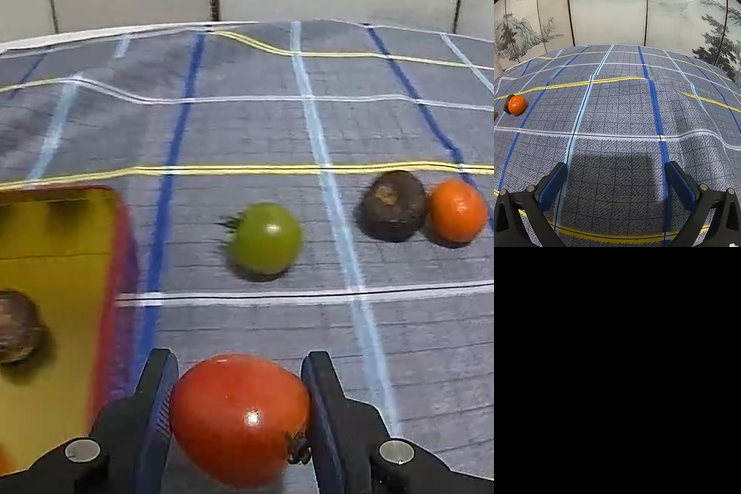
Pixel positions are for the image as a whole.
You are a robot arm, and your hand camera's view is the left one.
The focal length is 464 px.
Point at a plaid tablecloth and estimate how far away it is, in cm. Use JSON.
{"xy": [462, 336], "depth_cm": 20.5}
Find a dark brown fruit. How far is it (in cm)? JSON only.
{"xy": [394, 206], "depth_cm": 24.6}
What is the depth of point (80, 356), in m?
0.207
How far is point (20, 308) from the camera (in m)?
0.199
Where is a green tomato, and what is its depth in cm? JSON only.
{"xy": [266, 240], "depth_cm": 22.2}
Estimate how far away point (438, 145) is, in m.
0.328
